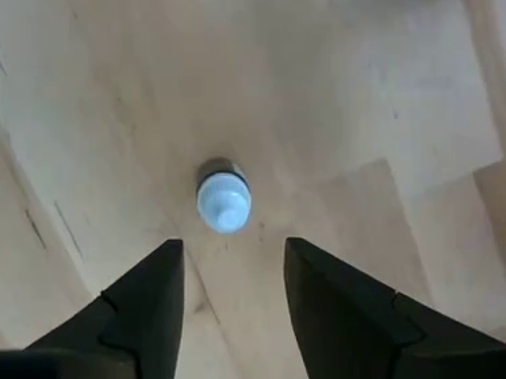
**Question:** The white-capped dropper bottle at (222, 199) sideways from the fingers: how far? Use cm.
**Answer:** Centering the tool tip on the white-capped dropper bottle at (222, 199) calls for a sideways translation of 0.4 centimetres to the left.

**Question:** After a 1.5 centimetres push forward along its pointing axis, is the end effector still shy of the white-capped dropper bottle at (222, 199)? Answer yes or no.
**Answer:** Yes

